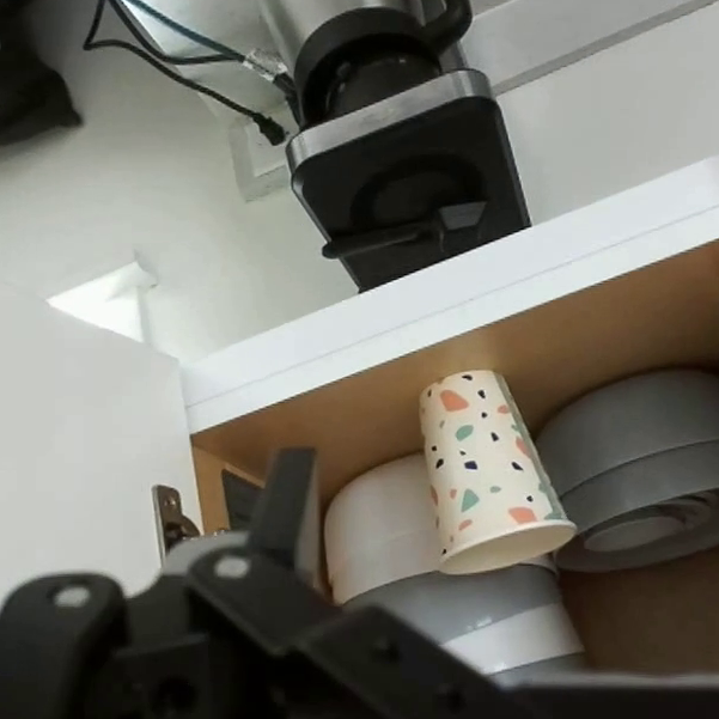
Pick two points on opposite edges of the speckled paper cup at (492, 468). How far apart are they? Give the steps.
Physical span ≈ 6.9 cm
Edge pixels: (429, 478), (541, 462)
Span in pixels = √((541 − 429)² + (478 − 462)²) = 113 px
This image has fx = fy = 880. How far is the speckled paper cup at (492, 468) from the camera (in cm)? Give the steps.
Distance from the camera = focal length × physical span / span in pixels = 880 × 6.9 / 113 = 53.7 cm
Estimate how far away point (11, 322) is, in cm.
43.1
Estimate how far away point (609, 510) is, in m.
0.578
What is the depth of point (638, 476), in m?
0.575
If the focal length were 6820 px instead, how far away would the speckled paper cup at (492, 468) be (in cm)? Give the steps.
Distance from the camera = focal length × physical span / span in pixels = 6820 × 6.9 / 113 = 416.4 cm
